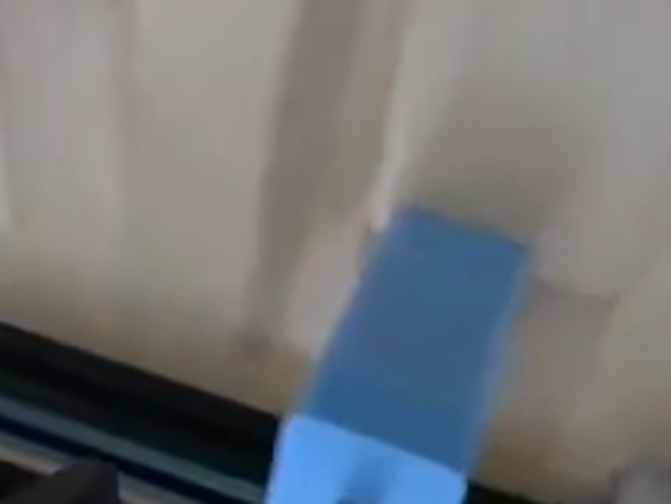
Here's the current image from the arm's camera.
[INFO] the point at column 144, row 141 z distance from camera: 7 inches
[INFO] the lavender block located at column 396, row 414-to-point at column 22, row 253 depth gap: 3 inches
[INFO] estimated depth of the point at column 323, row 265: 8 inches
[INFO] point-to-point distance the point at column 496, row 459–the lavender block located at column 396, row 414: 3 inches
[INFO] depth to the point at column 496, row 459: 8 inches
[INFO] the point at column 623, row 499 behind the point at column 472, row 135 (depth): 1 inch
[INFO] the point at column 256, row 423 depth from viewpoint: 9 inches
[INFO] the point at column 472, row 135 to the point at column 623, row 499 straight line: 3 inches
